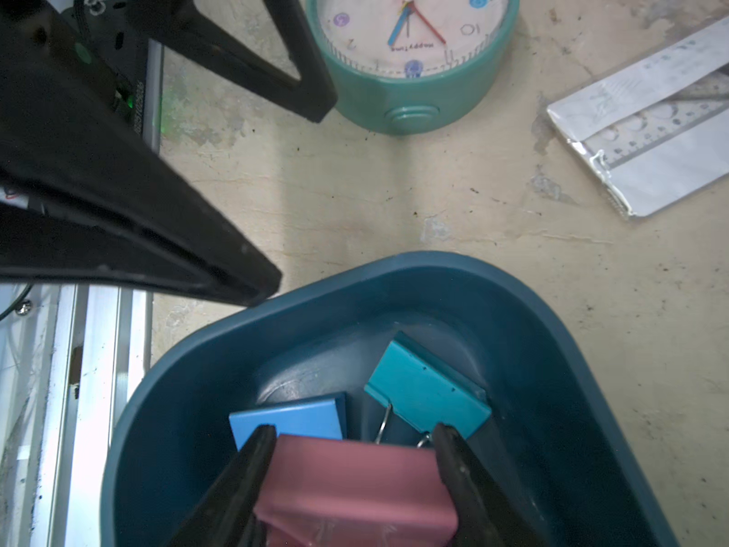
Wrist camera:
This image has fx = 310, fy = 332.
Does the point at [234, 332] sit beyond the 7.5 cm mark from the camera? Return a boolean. true
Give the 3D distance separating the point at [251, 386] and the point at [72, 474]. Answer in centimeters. Around 11.1 cm, point to point.
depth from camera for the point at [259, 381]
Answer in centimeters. It's 16.5 cm away.
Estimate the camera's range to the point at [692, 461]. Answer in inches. Its depth is about 5.8 in.
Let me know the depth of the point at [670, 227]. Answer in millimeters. Somewhere near 173 mm.
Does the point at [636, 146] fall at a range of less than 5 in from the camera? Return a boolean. false
